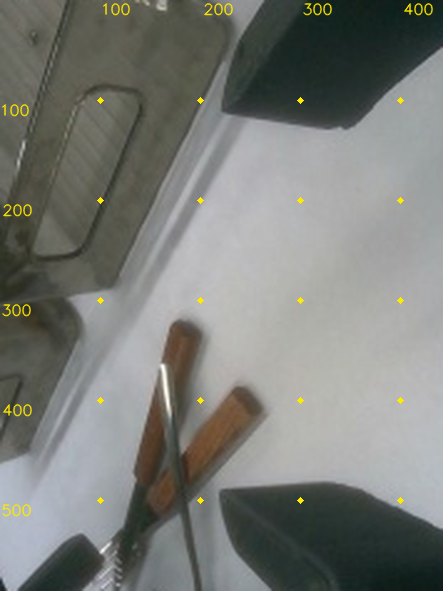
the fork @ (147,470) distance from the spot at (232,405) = 7.9 cm.
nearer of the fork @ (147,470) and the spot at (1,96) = The fork @ (147,470).
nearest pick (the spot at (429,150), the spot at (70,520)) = The spot at (429,150).
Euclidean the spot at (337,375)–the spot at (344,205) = 6.5 cm.
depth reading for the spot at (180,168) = 25.9 cm.
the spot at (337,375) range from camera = 21.4 cm.
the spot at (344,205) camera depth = 20.5 cm.
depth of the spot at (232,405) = 24.0 cm.
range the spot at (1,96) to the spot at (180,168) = 16.4 cm.
